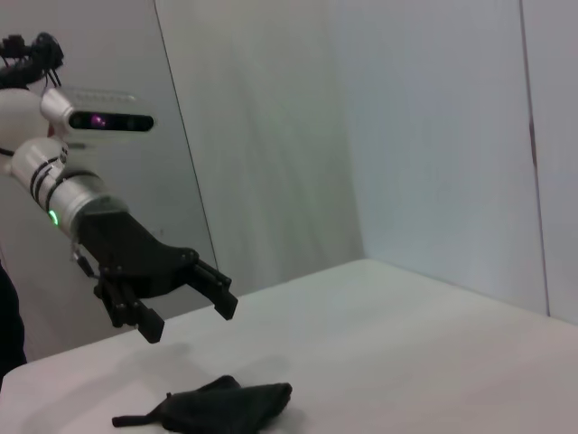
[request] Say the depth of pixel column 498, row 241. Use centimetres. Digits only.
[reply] 66.8
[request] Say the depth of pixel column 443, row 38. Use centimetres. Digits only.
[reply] 67.8
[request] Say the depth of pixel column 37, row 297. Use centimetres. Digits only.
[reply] 180.6
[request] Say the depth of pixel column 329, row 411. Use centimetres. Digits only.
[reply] 50.6
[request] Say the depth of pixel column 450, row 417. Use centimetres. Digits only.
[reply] 47.2
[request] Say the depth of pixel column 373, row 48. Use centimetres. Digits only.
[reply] 81.2
